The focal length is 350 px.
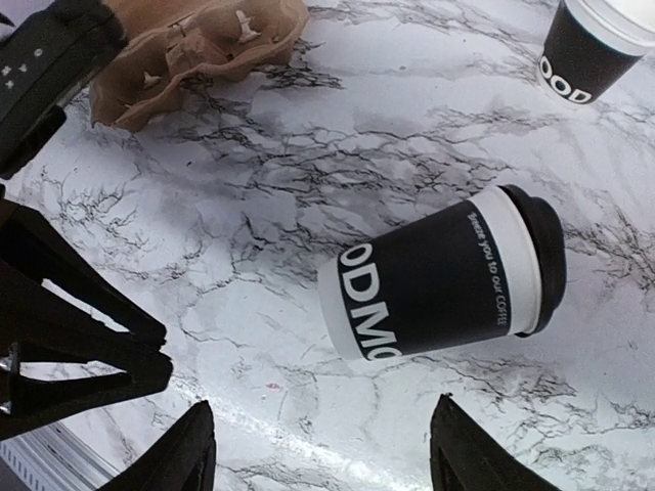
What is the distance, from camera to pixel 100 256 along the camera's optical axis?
0.276 metres

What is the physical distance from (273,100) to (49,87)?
23.8 cm

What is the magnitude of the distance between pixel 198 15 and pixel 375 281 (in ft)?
0.940

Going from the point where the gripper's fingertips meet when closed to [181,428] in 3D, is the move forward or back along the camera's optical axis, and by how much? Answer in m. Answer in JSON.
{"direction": "back", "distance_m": 0.018}

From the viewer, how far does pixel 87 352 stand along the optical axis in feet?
0.294

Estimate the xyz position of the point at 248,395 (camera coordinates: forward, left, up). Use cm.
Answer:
(23.4, 5.1, -10.9)

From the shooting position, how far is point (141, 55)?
280mm

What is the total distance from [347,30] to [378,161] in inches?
5.66

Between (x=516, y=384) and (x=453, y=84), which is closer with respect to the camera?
(x=516, y=384)

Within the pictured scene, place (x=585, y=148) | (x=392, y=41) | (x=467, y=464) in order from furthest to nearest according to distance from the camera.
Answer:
(x=392, y=41)
(x=585, y=148)
(x=467, y=464)

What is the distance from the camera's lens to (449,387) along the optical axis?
21.7 cm

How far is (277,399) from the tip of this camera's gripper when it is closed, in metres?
0.152

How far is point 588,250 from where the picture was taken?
22.1 cm

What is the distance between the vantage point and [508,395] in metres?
0.209

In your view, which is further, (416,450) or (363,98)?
(363,98)

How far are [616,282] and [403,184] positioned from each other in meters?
0.195

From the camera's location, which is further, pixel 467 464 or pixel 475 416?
pixel 475 416

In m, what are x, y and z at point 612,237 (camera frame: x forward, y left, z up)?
(0.219, -0.239, 0.004)

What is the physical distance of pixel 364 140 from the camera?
0.864ft

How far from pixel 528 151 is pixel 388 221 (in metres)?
0.133

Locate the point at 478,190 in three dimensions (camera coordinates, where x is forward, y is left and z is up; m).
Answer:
(0.243, -0.119, 0.039)

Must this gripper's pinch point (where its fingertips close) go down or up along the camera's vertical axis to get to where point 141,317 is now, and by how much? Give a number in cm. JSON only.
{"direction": "up", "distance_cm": 2.1}

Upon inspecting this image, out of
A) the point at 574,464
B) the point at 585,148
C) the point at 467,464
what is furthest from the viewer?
the point at 585,148

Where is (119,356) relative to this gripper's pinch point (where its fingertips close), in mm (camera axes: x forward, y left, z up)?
(7, 68, 14)

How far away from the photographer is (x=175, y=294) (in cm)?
25.8

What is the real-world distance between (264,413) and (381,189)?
182 mm

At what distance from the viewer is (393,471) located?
0.208 m
